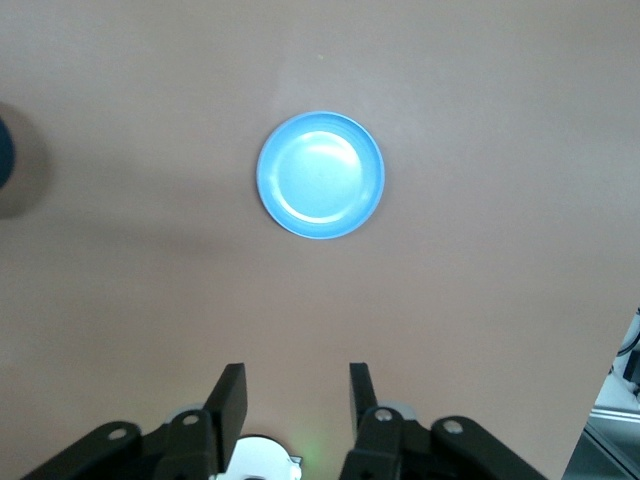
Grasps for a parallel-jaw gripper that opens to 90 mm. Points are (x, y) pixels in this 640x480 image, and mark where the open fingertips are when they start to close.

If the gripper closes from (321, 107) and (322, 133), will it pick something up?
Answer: Yes

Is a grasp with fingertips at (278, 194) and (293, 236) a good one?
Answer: No

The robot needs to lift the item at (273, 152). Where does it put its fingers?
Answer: [[255, 141], [291, 164]]

